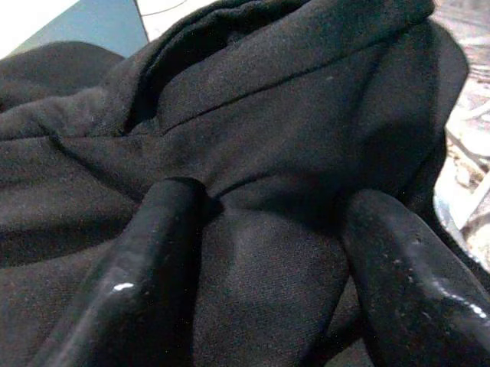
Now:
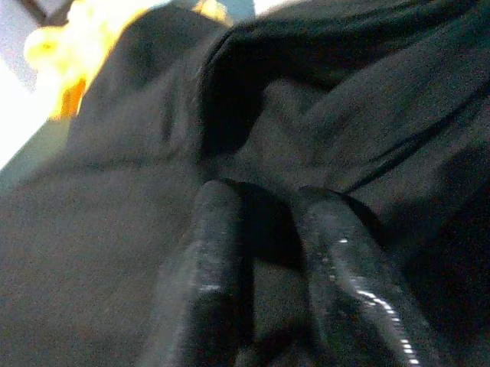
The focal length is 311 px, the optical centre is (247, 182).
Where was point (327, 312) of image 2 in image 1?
on the gripper
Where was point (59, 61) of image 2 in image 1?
out of view
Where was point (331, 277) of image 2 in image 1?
on the gripper
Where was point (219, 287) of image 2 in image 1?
on the gripper
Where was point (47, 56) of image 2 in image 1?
out of view
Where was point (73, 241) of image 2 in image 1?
out of view
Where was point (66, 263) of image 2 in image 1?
out of view
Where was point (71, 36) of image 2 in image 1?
out of view
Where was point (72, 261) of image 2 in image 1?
out of view
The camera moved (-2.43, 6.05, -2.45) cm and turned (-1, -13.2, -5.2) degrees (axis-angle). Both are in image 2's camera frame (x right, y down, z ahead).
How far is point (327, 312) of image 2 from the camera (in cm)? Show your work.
Match in image 1: it moves with the camera, so can't triangulate
Depth ≈ 5.9 cm
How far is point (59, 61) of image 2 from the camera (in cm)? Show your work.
Match in image 1: out of view, so can't triangulate
Depth ≈ 19.2 cm
